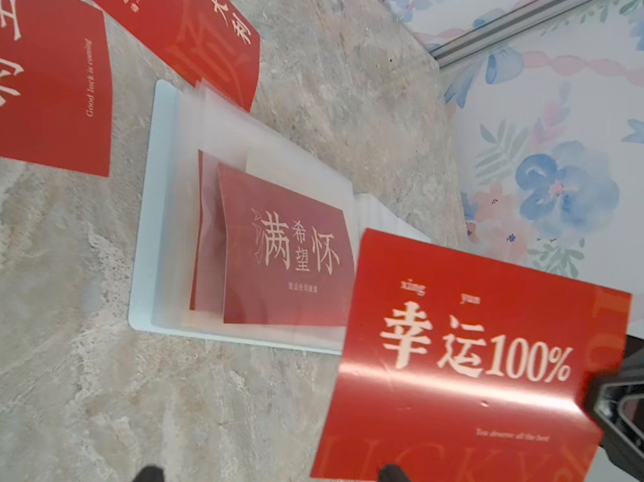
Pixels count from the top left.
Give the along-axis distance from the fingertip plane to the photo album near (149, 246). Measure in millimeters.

approximately 148 millimeters

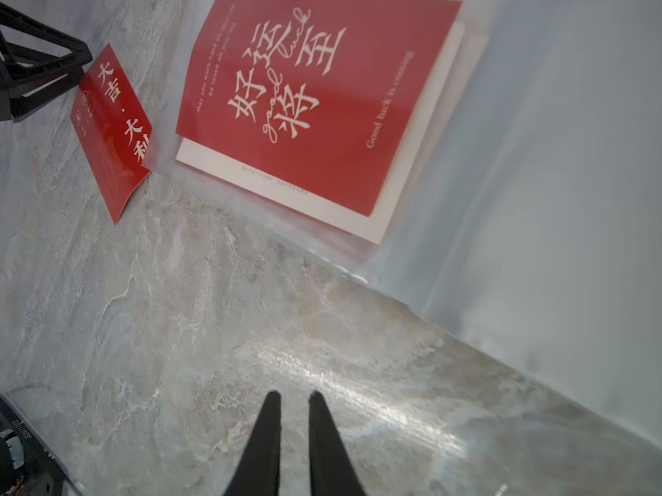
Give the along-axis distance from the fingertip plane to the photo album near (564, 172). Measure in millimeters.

approximately 51 millimeters

